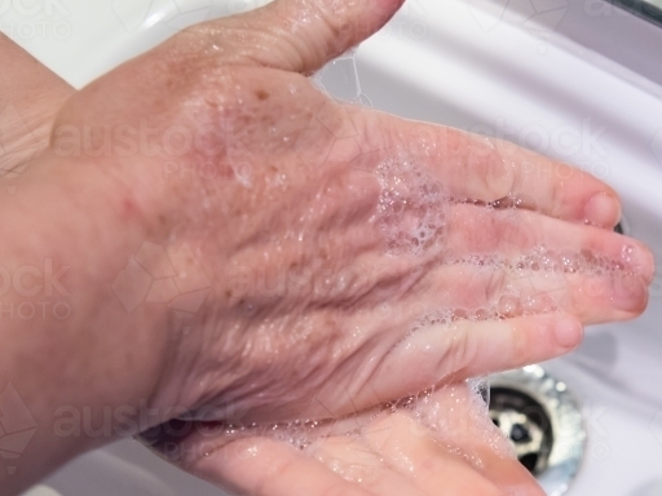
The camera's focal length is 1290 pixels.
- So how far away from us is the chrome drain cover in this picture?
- 49 cm.
